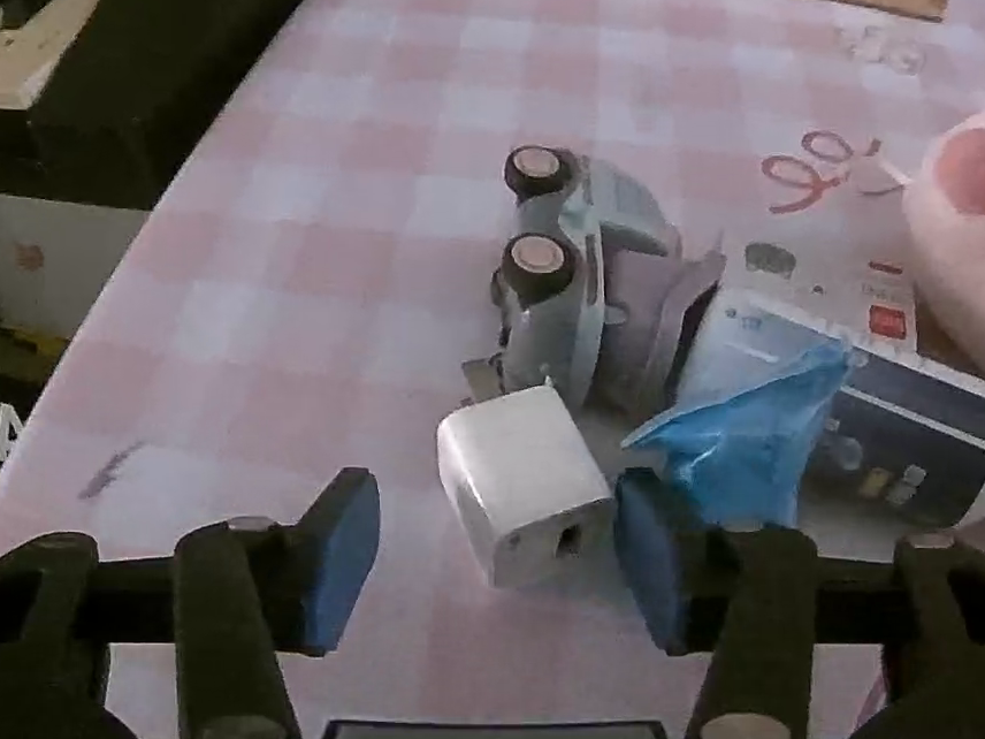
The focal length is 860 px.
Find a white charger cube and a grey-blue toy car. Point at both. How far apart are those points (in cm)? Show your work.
White charger cube: pixel (524, 495), depth ≈ 15.3 cm
Grey-blue toy car: pixel (581, 276), depth ≈ 17.4 cm
Gap across the image ≈ 4.2 cm
Depth gap = 17.4 - 15.3 = 2.1 cm
Distance = √(gap across the image² + depth gap²) = √(4.2² + 2.1²) = 4.7 cm
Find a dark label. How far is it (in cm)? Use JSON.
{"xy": [902, 451], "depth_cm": 15.8}
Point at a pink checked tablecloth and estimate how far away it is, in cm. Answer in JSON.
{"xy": [410, 115], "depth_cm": 28.1}
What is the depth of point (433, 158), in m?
0.265
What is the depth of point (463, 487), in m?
0.160
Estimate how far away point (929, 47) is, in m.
0.333
